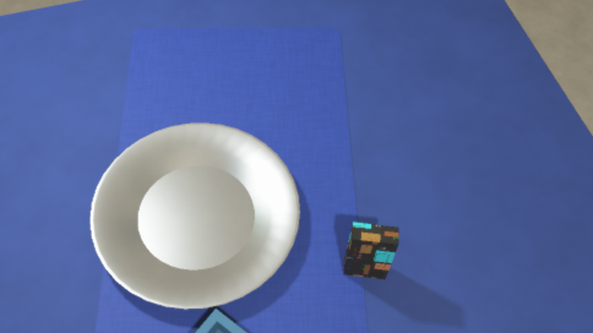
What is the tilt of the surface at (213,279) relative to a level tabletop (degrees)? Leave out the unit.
21

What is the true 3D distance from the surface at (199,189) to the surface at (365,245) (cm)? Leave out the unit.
18.3

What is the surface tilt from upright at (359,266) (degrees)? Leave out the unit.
0

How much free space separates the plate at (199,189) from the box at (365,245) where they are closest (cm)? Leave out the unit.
4.7

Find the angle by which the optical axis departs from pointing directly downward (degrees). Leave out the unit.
32

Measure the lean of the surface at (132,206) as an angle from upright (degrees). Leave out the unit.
68

